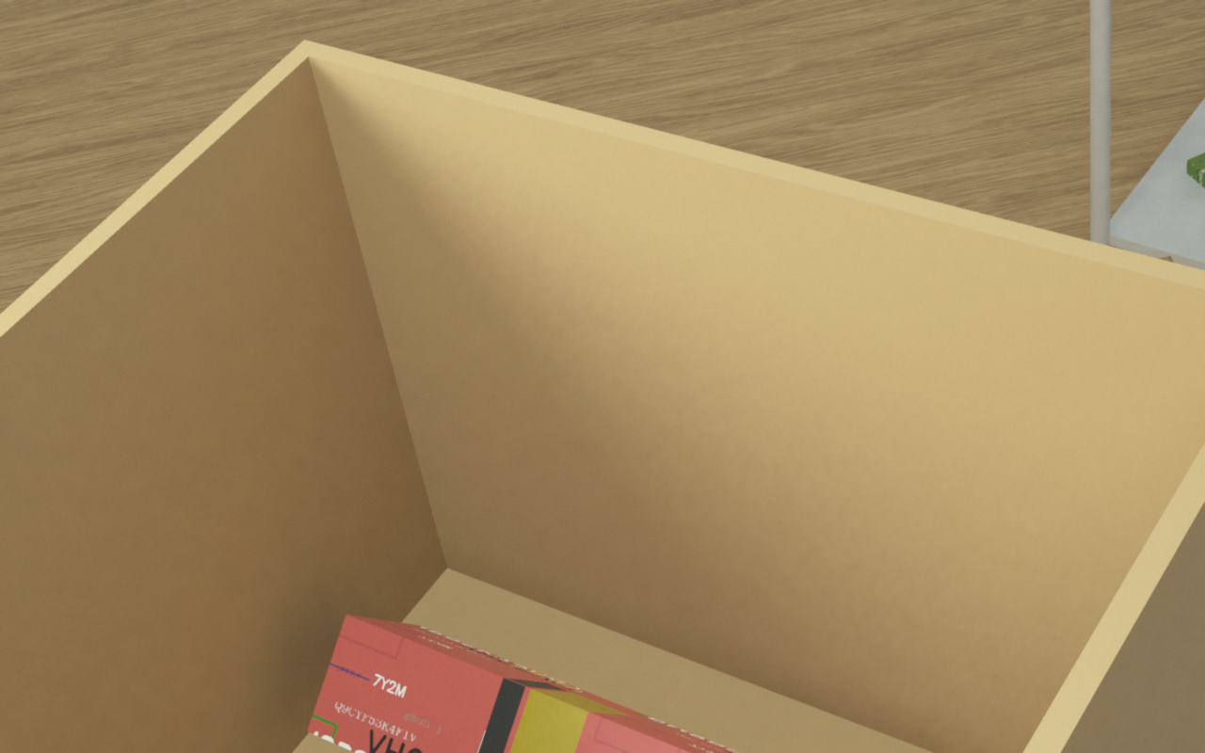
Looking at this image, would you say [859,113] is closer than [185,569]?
No

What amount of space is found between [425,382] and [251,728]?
0.404ft

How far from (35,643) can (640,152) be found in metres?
0.213

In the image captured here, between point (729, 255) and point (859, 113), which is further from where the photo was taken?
point (859, 113)

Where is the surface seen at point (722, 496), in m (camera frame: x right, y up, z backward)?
(0.036, -0.036, -0.700)

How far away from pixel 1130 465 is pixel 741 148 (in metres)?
1.770

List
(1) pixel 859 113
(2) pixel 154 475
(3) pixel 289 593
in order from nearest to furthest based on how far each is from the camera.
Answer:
(2) pixel 154 475, (3) pixel 289 593, (1) pixel 859 113

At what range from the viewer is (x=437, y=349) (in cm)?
73.2

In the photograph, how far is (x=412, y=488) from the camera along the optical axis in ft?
2.567

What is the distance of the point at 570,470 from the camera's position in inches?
28.95

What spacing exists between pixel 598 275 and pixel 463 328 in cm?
6.9

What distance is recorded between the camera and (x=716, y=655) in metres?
0.758

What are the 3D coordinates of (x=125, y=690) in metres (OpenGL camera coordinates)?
(-0.139, -0.091, -0.679)

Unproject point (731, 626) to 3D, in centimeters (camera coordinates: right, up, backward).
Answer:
(4.1, -8.0, -74.3)

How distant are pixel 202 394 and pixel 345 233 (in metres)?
0.072

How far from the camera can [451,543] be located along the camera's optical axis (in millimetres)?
804

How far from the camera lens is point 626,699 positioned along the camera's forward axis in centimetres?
76.0

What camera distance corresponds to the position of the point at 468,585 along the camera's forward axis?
2.651 ft

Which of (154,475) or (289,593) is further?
(289,593)

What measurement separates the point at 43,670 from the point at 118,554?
0.038 m

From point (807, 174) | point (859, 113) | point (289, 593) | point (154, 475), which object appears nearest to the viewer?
point (807, 174)

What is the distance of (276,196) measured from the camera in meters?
0.677

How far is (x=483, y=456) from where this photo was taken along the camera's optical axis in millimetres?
758
